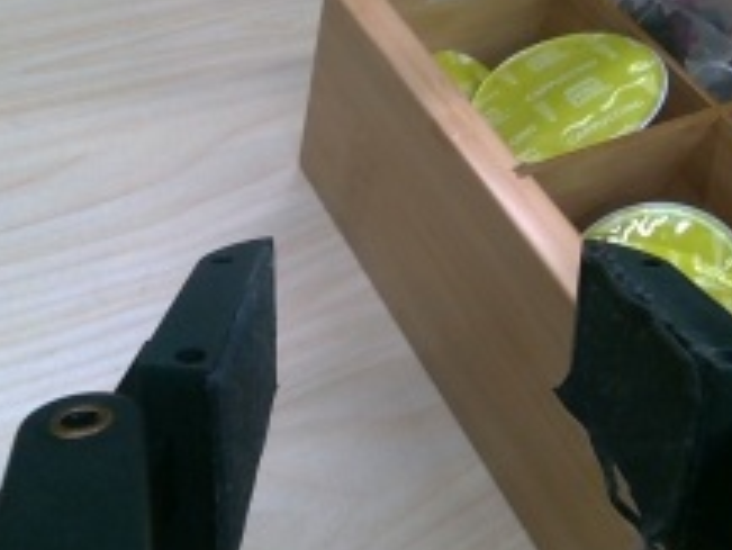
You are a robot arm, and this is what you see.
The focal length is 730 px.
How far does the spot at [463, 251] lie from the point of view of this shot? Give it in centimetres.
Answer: 18.1 centimetres
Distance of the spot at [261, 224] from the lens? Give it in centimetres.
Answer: 24.1 centimetres
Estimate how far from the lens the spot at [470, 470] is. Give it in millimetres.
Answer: 203 millimetres
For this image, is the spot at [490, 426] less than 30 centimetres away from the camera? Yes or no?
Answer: Yes
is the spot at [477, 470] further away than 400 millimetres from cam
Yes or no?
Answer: No
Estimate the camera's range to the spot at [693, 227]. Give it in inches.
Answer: 7.4 inches
